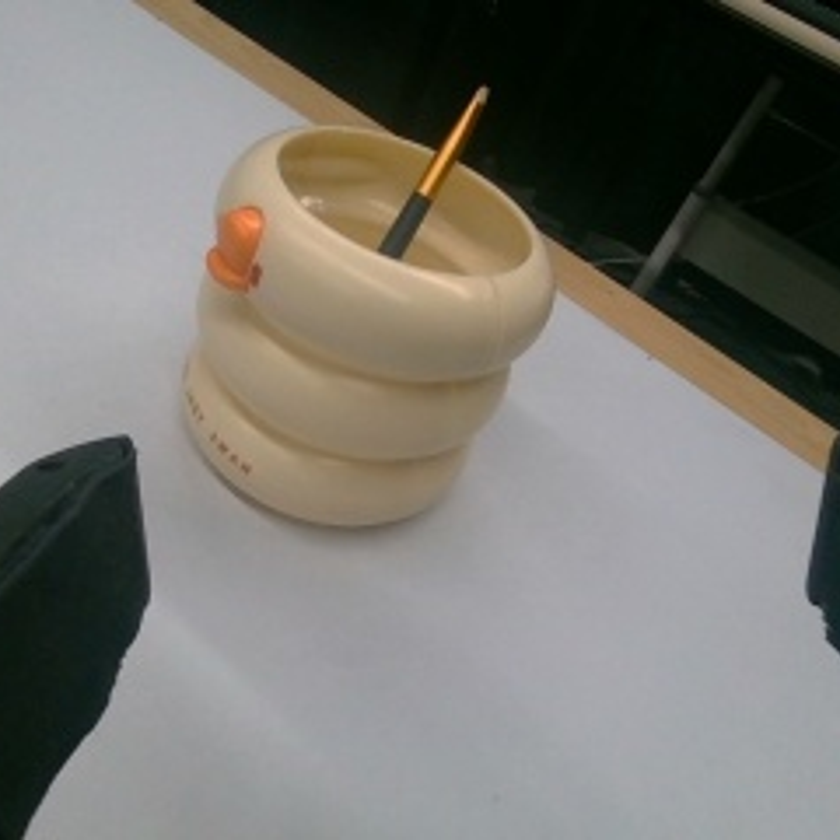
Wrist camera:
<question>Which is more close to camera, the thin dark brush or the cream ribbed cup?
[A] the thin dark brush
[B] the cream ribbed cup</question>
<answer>[B]</answer>
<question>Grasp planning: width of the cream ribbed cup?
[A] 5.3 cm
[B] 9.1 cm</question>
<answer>[B]</answer>
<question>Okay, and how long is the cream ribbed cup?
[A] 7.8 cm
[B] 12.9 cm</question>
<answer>[B]</answer>
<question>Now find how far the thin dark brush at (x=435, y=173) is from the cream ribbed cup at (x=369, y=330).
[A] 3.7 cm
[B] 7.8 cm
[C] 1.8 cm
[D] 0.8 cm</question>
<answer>[B]</answer>
